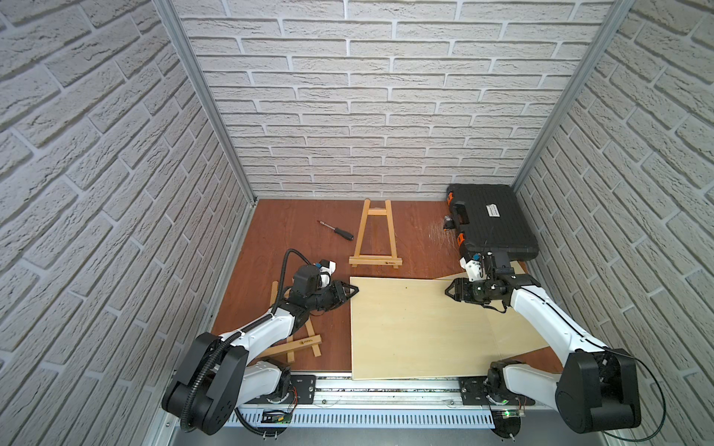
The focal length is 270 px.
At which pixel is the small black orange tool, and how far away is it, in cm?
(449, 224), 113.1 cm
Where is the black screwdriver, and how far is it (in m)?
(346, 235), 1.090 m
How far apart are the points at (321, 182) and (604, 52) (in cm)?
103.1
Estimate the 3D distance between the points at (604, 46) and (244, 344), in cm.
117.2
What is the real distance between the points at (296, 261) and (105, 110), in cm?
53.8
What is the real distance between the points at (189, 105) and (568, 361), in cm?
112.8
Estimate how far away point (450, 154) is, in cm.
109.8
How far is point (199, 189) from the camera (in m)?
0.880
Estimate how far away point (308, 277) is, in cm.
67.9
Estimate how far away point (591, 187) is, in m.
0.809
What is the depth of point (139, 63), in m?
0.639
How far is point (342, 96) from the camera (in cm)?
91.4
